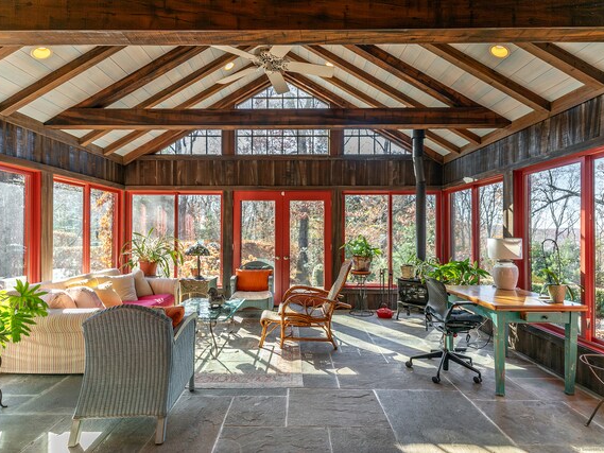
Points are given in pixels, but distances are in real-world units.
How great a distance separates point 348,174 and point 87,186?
4411 mm

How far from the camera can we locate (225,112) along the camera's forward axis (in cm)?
471

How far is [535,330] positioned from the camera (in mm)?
4100

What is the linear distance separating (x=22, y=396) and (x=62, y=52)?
3.30m

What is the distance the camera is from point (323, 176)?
680cm

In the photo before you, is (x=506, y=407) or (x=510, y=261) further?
(x=510, y=261)

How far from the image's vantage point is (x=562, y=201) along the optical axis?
3987 millimetres

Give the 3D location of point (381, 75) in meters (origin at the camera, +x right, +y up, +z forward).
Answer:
(1.12, 2.12, 5.22)

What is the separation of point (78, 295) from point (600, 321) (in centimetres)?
501

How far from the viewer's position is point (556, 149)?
3.89 m

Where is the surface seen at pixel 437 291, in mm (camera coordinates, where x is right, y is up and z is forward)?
(1366, -652, 3751)

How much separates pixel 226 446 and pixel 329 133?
18.1ft

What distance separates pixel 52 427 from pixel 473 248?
18.1 ft

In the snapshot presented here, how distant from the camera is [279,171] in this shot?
6.79 metres

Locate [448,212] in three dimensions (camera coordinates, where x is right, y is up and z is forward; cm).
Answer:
(262, 25, 668)

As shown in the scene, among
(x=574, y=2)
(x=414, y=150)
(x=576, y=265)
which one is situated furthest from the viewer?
(x=414, y=150)

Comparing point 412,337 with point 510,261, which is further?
point 412,337

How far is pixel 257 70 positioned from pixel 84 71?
206 cm

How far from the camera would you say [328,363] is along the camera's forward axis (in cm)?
394

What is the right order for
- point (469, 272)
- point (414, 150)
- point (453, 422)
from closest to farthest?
point (453, 422) → point (469, 272) → point (414, 150)

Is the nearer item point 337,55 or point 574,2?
point 574,2

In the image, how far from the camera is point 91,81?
173 inches

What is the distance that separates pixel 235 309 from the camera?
430 centimetres
